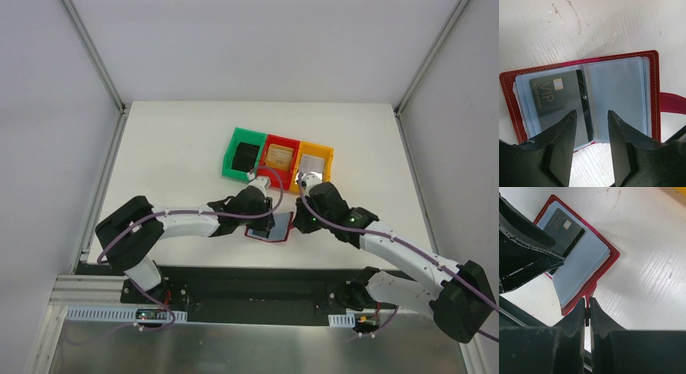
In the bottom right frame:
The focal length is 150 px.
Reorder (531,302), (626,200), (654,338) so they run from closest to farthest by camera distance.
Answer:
(654,338) → (626,200) → (531,302)

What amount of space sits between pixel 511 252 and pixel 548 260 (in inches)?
1.73

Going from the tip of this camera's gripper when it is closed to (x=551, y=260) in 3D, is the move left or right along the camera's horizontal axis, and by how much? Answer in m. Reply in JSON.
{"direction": "left", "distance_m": 0.043}

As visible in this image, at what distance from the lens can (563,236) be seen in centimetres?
22.2

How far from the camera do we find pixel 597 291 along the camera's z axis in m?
0.230

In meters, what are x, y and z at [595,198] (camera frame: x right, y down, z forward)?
(0.004, -0.114, 0.211)

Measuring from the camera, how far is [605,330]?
0.073 metres

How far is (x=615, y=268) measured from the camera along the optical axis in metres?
0.218

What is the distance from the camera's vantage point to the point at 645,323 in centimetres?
21.8

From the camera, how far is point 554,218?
0.726 ft

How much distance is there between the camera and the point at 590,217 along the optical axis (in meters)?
0.217

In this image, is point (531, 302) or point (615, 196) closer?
point (615, 196)

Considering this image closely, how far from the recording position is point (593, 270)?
199 millimetres

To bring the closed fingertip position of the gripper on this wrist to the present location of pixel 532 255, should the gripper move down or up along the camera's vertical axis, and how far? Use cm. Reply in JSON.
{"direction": "up", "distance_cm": 4.5}

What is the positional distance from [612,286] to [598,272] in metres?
0.036

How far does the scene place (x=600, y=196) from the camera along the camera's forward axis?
8.25 inches

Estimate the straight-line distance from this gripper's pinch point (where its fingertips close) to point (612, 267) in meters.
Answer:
0.086

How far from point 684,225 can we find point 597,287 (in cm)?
13.8

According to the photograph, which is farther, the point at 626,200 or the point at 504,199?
the point at 626,200

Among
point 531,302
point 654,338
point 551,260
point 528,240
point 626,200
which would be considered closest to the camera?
point 654,338

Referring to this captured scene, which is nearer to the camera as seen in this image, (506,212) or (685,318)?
(506,212)

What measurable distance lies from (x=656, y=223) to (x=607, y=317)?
159 millimetres

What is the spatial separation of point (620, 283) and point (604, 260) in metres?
0.044

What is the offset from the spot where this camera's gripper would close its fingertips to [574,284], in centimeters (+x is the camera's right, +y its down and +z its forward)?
(-2.0, -1.5, 5.6)

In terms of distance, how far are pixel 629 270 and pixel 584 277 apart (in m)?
0.065

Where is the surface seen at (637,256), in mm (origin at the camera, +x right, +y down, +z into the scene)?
(61, -32, 209)

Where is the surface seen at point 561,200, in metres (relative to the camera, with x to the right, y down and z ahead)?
(-0.045, -0.117, 0.223)
